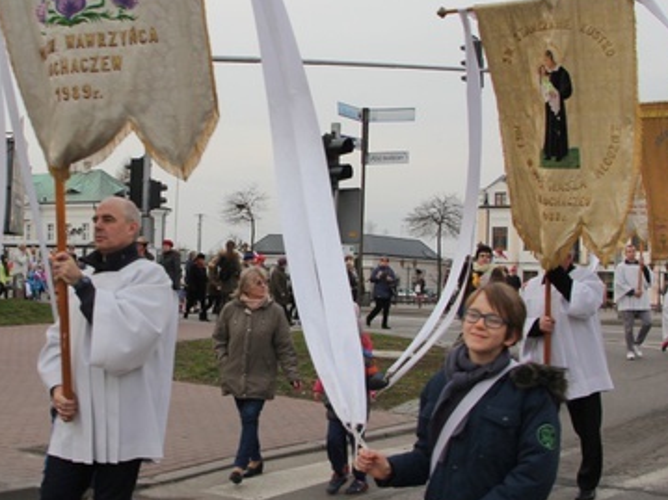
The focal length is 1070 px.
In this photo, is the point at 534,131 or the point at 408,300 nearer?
the point at 534,131

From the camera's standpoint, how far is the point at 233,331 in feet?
27.9

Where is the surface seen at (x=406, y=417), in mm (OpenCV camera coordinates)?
(820, 1933, 12562)

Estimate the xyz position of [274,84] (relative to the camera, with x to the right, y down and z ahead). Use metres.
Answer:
(-0.23, -0.63, 4.07)

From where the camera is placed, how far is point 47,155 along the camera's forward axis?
4.86 meters

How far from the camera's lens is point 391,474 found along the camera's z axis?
3.65 metres

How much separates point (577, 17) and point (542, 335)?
103 inches

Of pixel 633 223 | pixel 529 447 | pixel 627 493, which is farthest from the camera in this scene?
pixel 633 223

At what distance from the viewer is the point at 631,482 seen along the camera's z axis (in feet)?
29.8

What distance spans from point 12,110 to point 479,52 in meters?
5.56

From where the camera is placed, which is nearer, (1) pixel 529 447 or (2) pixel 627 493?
(1) pixel 529 447

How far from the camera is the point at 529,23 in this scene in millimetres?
9000

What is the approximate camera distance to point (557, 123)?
900 cm

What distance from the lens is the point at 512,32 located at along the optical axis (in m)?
9.05

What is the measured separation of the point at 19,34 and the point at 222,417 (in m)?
7.24

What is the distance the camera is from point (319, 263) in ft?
13.0

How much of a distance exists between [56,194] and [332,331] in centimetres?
152

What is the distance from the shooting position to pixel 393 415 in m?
12.7

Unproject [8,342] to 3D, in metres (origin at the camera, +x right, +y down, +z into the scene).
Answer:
(-5.81, 1.67, 18.59)

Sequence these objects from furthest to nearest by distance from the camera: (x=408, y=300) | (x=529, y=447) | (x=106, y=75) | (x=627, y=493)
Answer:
(x=408, y=300) → (x=627, y=493) → (x=106, y=75) → (x=529, y=447)

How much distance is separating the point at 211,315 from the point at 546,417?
84.3 feet

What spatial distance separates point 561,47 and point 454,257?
2.35 metres
